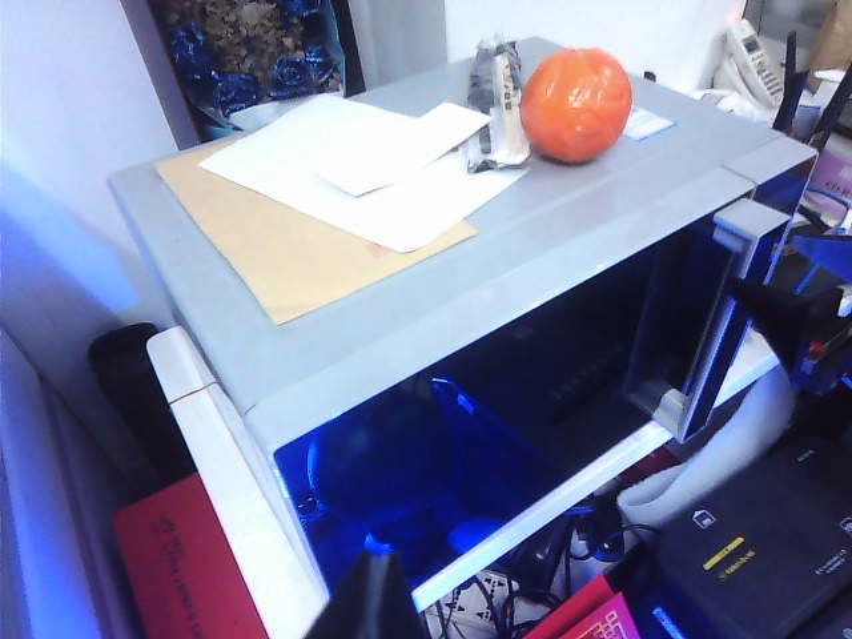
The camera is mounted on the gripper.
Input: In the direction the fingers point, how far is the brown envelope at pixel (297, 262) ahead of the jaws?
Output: 28.2 cm.
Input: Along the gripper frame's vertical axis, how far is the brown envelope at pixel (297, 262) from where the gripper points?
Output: 7.2 cm down.
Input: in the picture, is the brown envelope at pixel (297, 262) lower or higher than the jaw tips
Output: Higher.
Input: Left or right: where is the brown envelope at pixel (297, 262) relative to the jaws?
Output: Left.
